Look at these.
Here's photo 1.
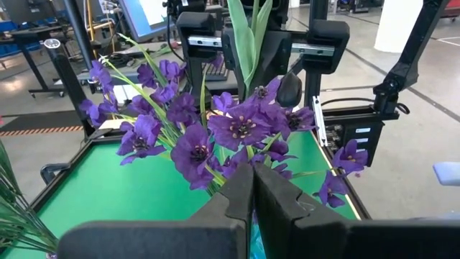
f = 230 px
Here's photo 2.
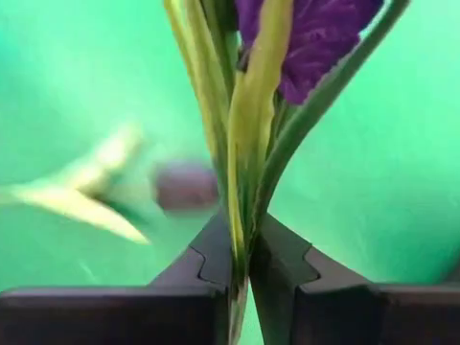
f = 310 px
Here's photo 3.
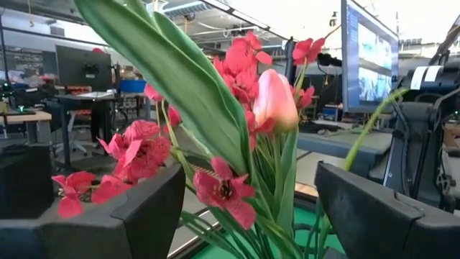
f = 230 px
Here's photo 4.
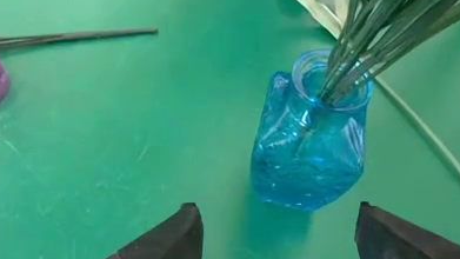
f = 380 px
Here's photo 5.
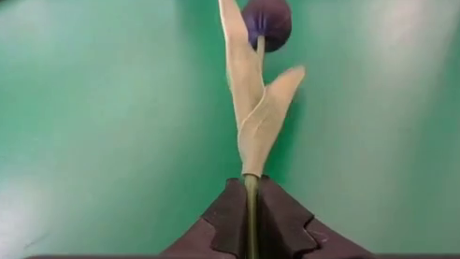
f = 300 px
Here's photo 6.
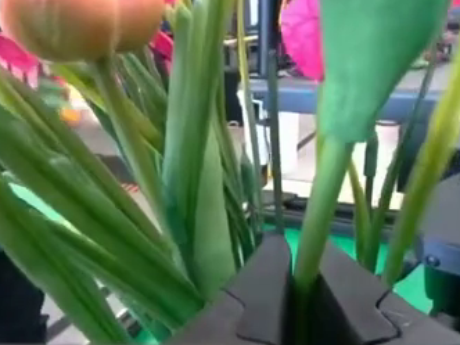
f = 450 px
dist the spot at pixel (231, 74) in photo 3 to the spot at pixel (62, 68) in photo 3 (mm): 2808
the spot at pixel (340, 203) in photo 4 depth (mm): 305
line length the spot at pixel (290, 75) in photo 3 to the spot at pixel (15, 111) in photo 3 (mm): 2471
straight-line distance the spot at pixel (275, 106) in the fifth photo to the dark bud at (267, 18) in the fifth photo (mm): 75
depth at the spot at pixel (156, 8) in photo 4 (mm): 422
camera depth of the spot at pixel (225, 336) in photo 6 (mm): 60
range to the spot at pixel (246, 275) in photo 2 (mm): 94
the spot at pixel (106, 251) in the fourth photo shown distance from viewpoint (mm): 272
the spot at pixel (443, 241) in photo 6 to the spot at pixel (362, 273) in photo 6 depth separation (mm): 115
